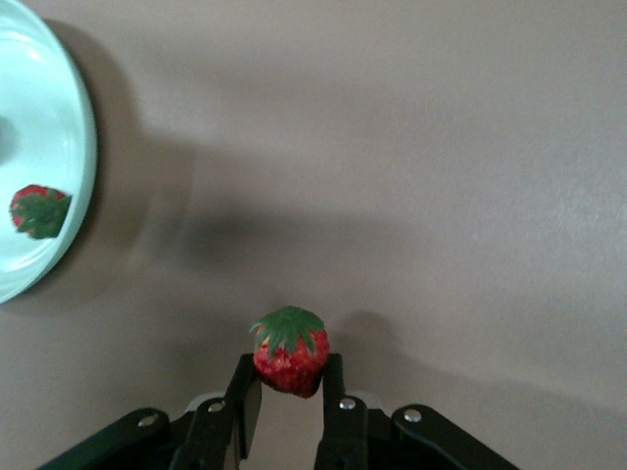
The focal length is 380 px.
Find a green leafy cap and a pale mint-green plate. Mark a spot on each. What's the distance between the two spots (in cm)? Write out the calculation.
Green leafy cap: at (281, 327), depth ≈ 14.4 cm
Pale mint-green plate: at (46, 117), depth ≈ 23.3 cm
Difference across the image ≈ 18.8 cm
Depth difference = 23.3 − 14.4 = 8.9 cm
Total distance = √(difference across the image² + depth difference²) = √(18.8² + 8.9²) = 20.8 cm
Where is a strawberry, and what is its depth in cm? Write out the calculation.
Location: (290, 354)
Edges: (275, 388), (299, 309)
Apparent span = √((299 − 275)² + (388 − 309)²) = 83 px
True span ≈ 3.1 cm
Depth = focal length × true span / apparent span = 380 × 3.1 / 83 = 14.2 cm
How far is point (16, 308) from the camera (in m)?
0.255
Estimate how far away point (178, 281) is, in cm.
22.0
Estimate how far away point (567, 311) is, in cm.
16.8
